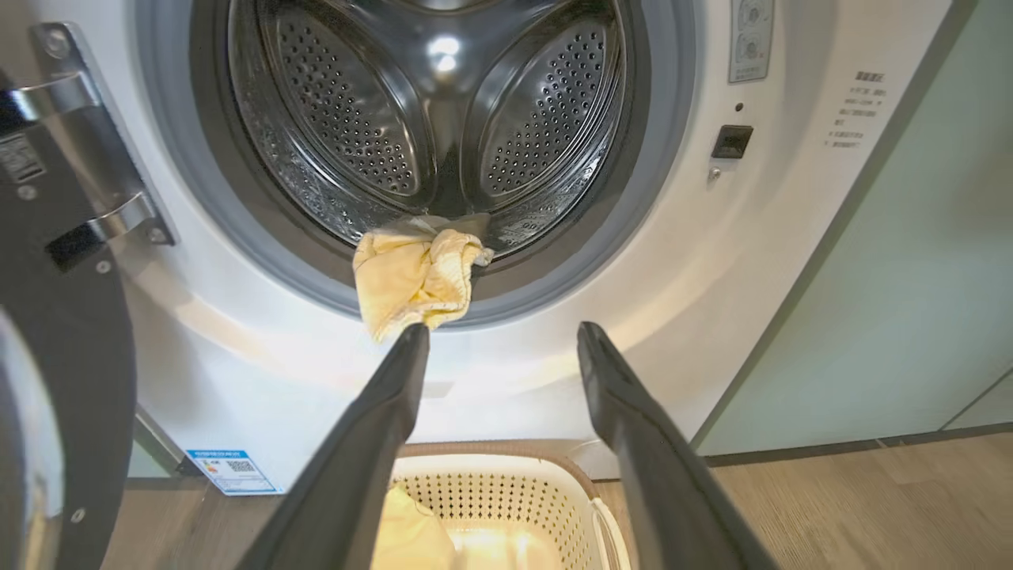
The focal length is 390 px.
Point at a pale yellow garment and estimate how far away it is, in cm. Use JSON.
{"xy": [416, 256], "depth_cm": 36.0}
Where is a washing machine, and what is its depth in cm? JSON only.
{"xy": [652, 129], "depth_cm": 25.0}
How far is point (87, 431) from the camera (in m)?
0.223
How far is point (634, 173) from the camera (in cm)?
27.0
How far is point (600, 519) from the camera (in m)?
0.379
